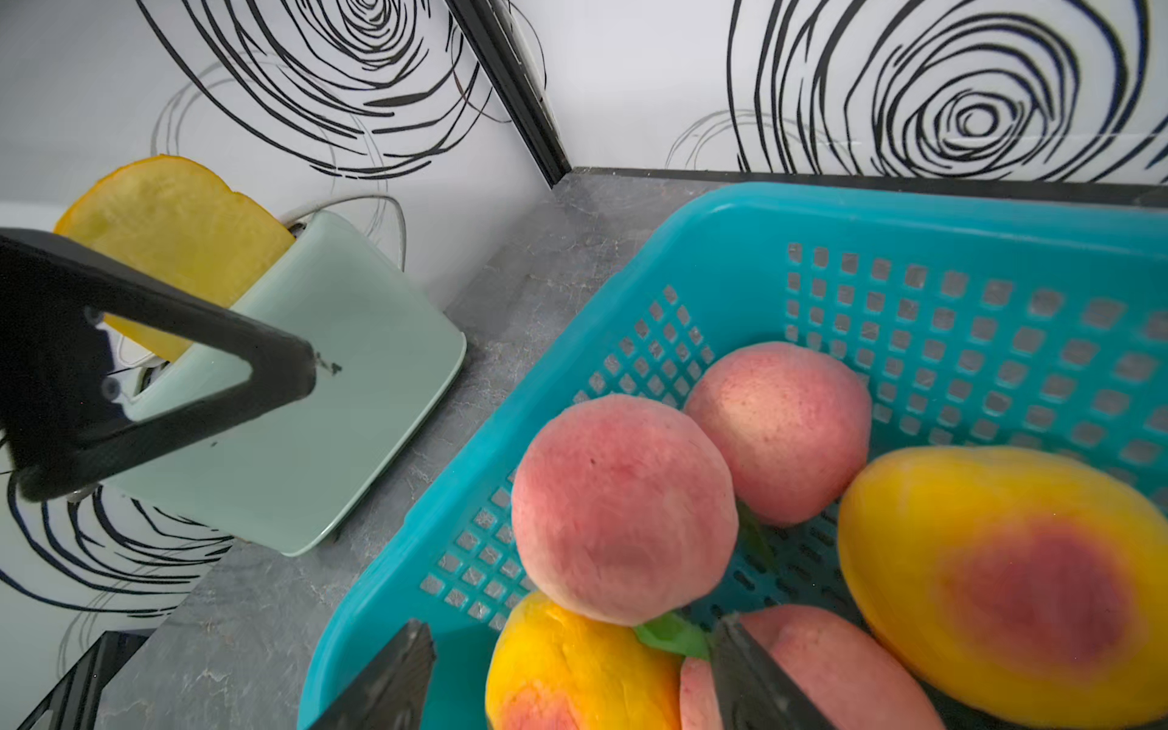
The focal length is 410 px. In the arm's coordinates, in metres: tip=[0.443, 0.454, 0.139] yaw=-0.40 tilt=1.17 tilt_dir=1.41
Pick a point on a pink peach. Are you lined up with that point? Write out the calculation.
Pink peach: at (623, 506)
Spot straight below the gripper: (638, 620)
Error right in the image ≈ 0.006 m (measured parallel to the ground, though from here the point appears left of the landing spot)
Error up in the image ≈ 0.024 m
Image right, in the arm's axes = (cos(yaw), sin(yaw)) = (cos(-0.40), sin(-0.40)) = (0.921, -0.389)
Image up, in the arm's axes = (-sin(yaw), cos(yaw)) = (0.389, 0.921)
Move = error right × image right + error up × image up = 0.006 × (0.921, -0.389) + 0.024 × (0.389, 0.921) = (0.015, 0.020) m
New position = tip + move = (0.443, 0.454) + (0.015, 0.020) = (0.458, 0.474) m
Length of the move = √(0.015² + 0.020²) = 0.025 m
Lined up (within 0.02 m)? 0.025 ≥ 0.02, so no
